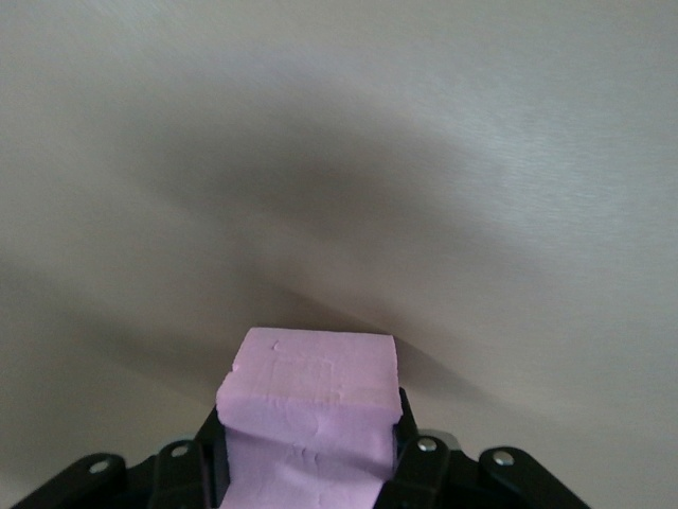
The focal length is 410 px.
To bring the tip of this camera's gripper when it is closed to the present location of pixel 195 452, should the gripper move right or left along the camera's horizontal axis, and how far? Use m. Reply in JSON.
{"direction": "left", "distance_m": 0.029}

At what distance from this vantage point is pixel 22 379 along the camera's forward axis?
0.708ft

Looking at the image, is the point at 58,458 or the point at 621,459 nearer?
the point at 621,459

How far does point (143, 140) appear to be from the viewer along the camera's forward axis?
17.7 centimetres

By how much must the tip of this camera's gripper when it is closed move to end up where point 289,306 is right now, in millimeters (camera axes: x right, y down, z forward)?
(-12, -37, 20)

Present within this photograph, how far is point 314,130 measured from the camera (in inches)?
6.52

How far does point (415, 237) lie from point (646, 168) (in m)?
0.09

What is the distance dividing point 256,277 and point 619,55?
163mm

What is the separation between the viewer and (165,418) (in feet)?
0.68

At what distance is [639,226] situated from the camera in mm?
156

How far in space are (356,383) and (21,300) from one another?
18.2cm

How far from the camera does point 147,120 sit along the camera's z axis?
0.572ft

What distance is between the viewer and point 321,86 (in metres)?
0.16

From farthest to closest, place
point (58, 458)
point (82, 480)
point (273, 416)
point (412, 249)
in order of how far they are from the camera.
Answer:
point (58, 458) → point (412, 249) → point (273, 416) → point (82, 480)

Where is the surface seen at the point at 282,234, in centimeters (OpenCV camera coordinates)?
(-2.5, -0.9, 17.7)

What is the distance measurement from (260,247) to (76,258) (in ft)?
0.30

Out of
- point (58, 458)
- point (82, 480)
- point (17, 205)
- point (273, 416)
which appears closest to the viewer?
point (82, 480)

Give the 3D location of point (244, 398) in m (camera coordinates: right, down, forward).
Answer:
(-0.029, 0.043, 0.124)

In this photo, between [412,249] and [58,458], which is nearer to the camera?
[412,249]

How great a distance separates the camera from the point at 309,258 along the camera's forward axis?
0.583ft

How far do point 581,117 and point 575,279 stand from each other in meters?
0.06

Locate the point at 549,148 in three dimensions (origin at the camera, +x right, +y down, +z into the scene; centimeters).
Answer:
(7.9, -4.1, 15.4)

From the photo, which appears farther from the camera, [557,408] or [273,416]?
[557,408]

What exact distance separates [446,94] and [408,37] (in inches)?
1.01

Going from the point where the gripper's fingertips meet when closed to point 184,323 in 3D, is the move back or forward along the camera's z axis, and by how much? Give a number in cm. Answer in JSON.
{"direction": "forward", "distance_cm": 3.0}

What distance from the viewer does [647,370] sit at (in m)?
0.17

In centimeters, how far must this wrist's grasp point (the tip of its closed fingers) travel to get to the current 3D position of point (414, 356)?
4.9
